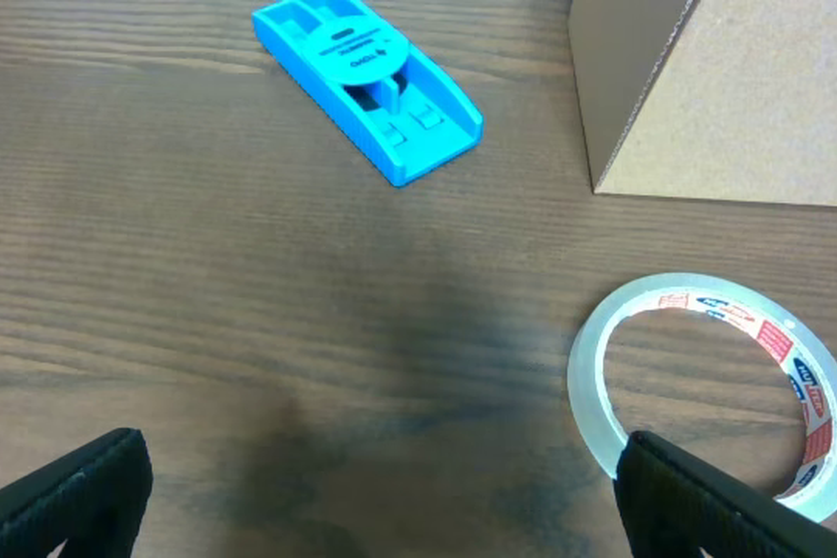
Distance between end-effector fingertips and the tape roll? Tell me briefly. 164 mm away.
For the box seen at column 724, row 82, give the up-or-down offset from the gripper's boresight in the wrist image. Tell me briefly. Move 58 mm up.
The box sits on which side of the fingers, left or right? Tell me briefly. Right!
if the hand moves 62 mm straight ahead, does it still fall short of the box Yep
